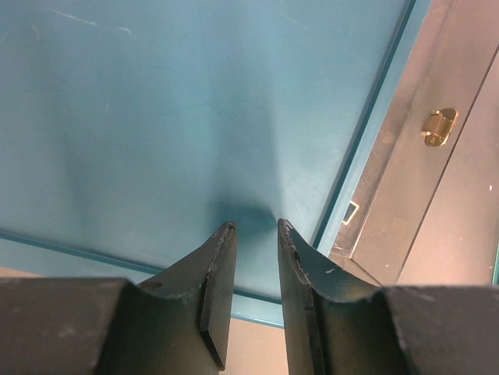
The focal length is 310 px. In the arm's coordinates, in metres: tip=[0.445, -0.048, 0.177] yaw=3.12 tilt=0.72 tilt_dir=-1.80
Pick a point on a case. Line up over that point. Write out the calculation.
Case: pixel (171, 118)
Where the gripper would land: (254, 225)
Gap right in the image: about -0.037 m
Gap up in the image: about 0.052 m
Image right, in the arm's axes = (cos(yaw), sin(yaw)) = (cos(3.12), sin(3.12)) = (-1.000, 0.022)
Image up, in the arm's axes = (-sin(yaw), cos(yaw)) = (-0.022, -1.000)
Move = gap right * image right + gap up * image up = -0.037 * (-1.000, 0.022) + 0.052 * (-0.022, -1.000) = (0.036, -0.053) m
Goal = tip + move = (0.445, -0.048) + (0.036, -0.053) = (0.481, -0.101) m
Length of the move = sqrt(0.036^2 + (-0.053)^2) = 0.064 m
Lined up already (within 0.02 m)? 0.064 >= 0.02, so no
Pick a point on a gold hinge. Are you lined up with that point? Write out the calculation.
Gold hinge: pixel (438, 126)
Where the gripper would land: (254, 225)
Gap right in the image: about 0.197 m
Gap up in the image: about 0.052 m
Image right, in the arm's axes = (cos(yaw), sin(yaw)) = (cos(3.12), sin(3.12)) = (-1.000, 0.022)
Image up, in the arm's axes = (-sin(yaw), cos(yaw)) = (-0.022, -1.000)
Move = gap right * image right + gap up * image up = 0.197 * (-1.000, 0.022) + 0.052 * (-0.022, -1.000) = (-0.198, -0.048) m
Goal = tip + move = (0.445, -0.048) + (-0.198, -0.048) = (0.247, -0.096) m
Length of the move = sqrt((-0.198)^2 + (-0.048)^2) = 0.204 m
Lined up (within 0.02 m)? 0.204 >= 0.02, so no
